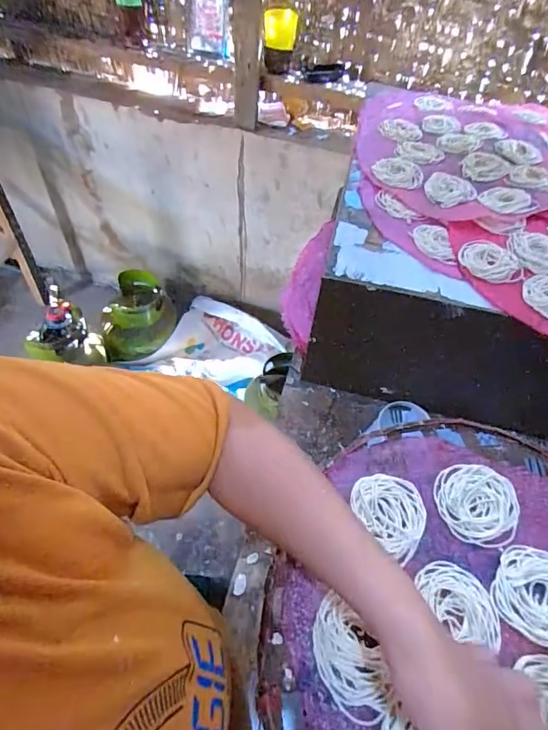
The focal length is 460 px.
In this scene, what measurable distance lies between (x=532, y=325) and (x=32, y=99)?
140.8cm

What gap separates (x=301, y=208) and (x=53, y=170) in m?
0.813

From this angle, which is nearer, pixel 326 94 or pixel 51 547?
pixel 51 547

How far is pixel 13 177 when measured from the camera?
1.485 meters

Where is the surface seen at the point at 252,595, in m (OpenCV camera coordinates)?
(-0.025, 0.274, 0.563)

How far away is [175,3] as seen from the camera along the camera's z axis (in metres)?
1.072

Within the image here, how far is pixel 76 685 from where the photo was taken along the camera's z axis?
216 mm

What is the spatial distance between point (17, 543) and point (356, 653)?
267 mm

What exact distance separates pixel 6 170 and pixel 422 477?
1.628 m

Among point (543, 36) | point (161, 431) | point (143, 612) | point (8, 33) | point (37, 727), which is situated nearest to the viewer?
point (37, 727)

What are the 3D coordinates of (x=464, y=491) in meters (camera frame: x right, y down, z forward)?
(0.179, 0.117, 0.436)

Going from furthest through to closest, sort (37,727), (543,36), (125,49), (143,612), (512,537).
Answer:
(125,49) > (543,36) > (512,537) > (143,612) > (37,727)

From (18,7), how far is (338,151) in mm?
956

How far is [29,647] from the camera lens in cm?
20.2

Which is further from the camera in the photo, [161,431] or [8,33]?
[8,33]

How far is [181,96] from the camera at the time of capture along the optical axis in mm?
1246

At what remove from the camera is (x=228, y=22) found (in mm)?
1069

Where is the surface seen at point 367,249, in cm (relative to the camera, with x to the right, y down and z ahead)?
(12.4, -15.5, 59.5)

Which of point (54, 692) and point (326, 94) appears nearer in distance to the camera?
point (54, 692)

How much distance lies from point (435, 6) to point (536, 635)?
46.65 inches

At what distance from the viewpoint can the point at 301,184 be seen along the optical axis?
1.235 metres

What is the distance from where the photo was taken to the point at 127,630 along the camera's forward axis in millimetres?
247

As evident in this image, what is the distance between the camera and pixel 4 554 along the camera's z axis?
8.08 inches
